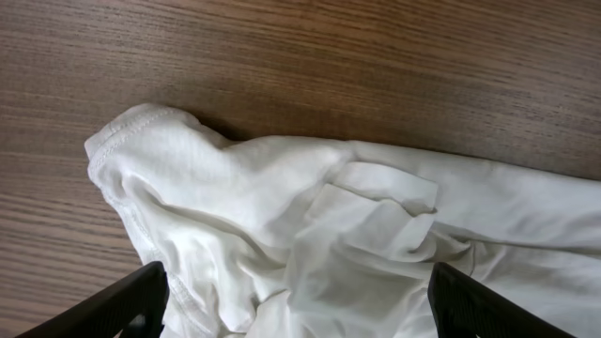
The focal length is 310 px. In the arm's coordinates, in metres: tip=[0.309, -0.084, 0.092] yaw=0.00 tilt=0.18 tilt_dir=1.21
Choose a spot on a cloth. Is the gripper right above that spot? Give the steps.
Cloth: at (297, 228)
Going straight down, the gripper lands at: (290, 185)
Gap right in the image ≈ 0.005 m
Gap up in the image ≈ -0.028 m
Image right, in the arm's axes = (cos(yaw), sin(yaw)) = (cos(0.00), sin(0.00)) = (1.000, 0.000)
Image up, in the arm's axes = (-sin(yaw), cos(yaw)) = (0.000, 1.000)
Move = gap right * image right + gap up * image up = 0.005 * (1.000, 0.000) + (-0.028) * (0.000, 1.000) = (0.005, -0.028) m
Goal = tip + move = (0.309, -0.084) + (0.005, -0.028) = (0.314, -0.112) m
Distance to move = sqrt(0.005^2 + (-0.028)^2) = 0.028 m
Lined up (within 0.02 m)? 0.028 >= 0.02, so no
